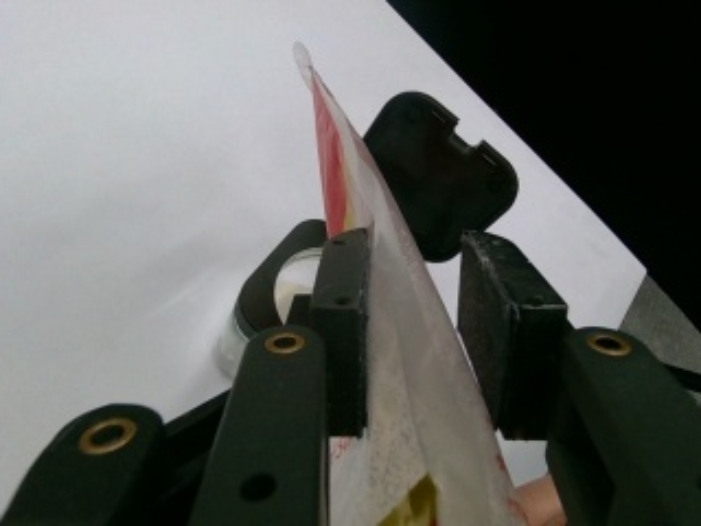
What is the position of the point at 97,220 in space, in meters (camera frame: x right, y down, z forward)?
(-0.151, -0.026, 0.289)

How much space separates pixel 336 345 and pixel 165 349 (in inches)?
8.65

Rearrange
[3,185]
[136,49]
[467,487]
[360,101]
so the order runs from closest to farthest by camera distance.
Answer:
[467,487]
[3,185]
[136,49]
[360,101]

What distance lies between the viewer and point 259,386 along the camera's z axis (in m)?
0.065

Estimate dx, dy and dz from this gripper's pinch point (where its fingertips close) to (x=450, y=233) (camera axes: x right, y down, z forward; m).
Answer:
(0.034, -0.022, 0.114)

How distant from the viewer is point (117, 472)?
0.054 metres

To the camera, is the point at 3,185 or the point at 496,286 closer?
the point at 496,286

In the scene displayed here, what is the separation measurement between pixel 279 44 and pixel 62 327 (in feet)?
0.942

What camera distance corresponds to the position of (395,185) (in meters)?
0.227

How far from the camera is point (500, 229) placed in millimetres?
413

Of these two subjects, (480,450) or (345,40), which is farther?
(345,40)

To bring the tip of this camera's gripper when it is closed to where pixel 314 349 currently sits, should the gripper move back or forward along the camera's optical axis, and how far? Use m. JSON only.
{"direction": "back", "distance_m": 0.040}

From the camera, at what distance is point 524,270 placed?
9.0 centimetres

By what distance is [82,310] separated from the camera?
0.865ft

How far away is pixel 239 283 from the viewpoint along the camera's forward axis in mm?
305

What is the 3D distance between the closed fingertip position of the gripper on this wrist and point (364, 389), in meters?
0.035

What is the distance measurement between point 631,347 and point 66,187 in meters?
0.311

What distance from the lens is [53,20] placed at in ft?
1.110

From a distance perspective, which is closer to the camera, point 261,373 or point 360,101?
point 261,373

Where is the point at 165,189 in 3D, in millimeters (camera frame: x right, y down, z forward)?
(-120, -48, 314)

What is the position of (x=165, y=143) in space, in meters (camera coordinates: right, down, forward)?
(-0.126, -0.082, 0.329)

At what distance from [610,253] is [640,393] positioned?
1.473 ft

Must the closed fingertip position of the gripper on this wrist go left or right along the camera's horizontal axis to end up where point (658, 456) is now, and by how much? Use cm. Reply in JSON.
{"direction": "right", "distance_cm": 2.1}

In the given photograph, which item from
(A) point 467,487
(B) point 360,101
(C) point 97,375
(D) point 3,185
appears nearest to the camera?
(A) point 467,487

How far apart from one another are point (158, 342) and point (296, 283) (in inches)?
3.84

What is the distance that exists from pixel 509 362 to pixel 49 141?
12.55 inches

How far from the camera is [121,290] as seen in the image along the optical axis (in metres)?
0.276
